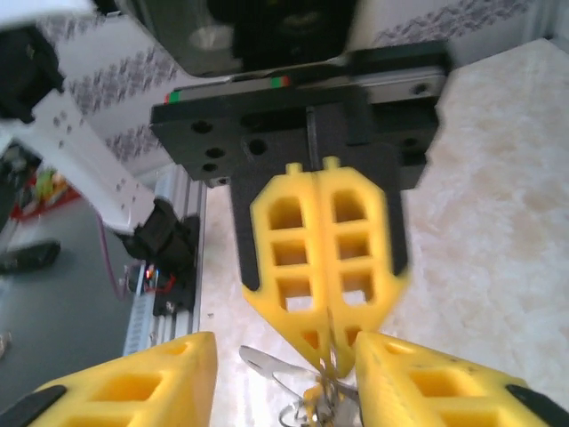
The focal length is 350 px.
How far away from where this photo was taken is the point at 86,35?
619 mm

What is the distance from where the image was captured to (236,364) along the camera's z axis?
46.4cm

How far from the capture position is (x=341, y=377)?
0.103 meters

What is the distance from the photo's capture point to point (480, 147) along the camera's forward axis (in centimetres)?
55.1

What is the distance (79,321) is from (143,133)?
407 mm

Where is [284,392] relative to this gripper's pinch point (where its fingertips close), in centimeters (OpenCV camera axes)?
(-0.1, 17.8, 33.0)

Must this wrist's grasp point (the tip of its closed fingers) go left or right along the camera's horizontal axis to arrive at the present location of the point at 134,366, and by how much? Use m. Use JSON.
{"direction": "left", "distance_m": 0.032}

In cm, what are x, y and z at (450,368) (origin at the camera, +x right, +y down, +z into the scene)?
(3.4, 3.1, 7.0)

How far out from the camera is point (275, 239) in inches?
4.04

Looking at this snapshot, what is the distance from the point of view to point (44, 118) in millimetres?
349

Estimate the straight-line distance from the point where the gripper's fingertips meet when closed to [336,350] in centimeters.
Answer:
1.7

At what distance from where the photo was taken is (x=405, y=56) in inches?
4.42

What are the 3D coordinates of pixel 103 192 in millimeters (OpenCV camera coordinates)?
(-227, -31, 437)

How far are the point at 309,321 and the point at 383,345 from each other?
2.7 cm

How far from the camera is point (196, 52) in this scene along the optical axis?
0.081 metres

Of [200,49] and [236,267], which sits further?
[236,267]

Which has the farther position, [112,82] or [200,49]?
[112,82]

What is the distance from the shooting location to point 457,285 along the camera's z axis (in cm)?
43.2

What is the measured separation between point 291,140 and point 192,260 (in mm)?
518

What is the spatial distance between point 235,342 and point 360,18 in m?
0.469

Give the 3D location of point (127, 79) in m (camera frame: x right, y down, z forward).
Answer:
(-0.310, -0.271, 0.685)

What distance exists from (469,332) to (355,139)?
38.1 centimetres

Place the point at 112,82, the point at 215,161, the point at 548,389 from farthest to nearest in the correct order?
1. the point at 112,82
2. the point at 548,389
3. the point at 215,161

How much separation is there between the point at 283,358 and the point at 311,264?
0.386 m

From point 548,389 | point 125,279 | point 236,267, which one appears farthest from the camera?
point 125,279

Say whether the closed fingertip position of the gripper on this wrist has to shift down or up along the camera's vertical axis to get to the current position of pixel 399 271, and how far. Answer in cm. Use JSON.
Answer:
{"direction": "up", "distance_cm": 2.0}

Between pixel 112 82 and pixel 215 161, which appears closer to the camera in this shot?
pixel 215 161
